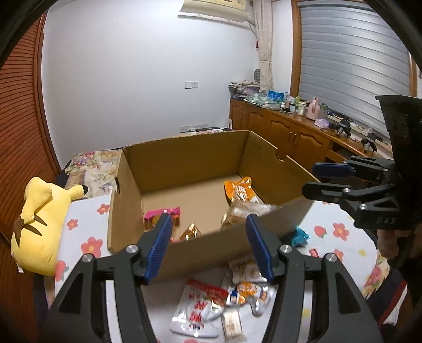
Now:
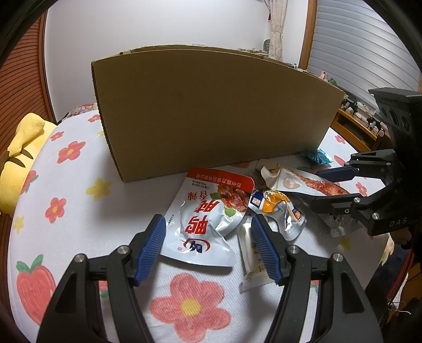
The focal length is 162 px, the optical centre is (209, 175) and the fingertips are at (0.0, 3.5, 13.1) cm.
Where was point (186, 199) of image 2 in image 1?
[188, 298]
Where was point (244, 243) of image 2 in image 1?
[224, 323]
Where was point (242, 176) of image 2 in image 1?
[221, 288]
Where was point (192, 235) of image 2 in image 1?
[193, 322]
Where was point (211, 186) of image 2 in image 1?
[203, 292]
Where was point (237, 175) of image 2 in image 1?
[218, 287]
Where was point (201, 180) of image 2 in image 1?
[196, 287]
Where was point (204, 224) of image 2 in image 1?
[200, 317]
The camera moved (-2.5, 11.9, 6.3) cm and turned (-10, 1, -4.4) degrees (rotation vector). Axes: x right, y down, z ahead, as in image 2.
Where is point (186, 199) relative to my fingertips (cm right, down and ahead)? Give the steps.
Same point in image 1: (188, 298)
Lens distortion: too large to triangulate
Depth by eye ≈ 14.3 cm
Right of the camera = (x - centre x) · depth / focal length = (186 - 209) · 14.3 / 162 = -2.0 cm
Down from the camera = (y - centre y) · depth / focal length = (199 - 175) · 14.3 / 162 = 2.1 cm
From the fingertips = (right, down, depth) - fingertips = (-2.0, 2.1, 14.3) - (0.0, 3.5, 13.1) = (-2.0, -1.4, 1.2) cm
Is that point where the fingertips would close? no
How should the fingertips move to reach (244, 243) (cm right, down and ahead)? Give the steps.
Same point in image 1: (224, 323)
Lens distortion: too large to triangulate
Depth by eye ≈ 11.5 cm
Right of the camera ≈ 2.7 cm
Down from the camera ≈ 5.3 cm
From the fingertips = (right, down, depth) - fingertips = (2.7, 5.3, 11.5) - (0.0, 3.5, 13.1) = (2.7, 1.8, -1.6) cm
Is that point where the fingertips would close? maybe
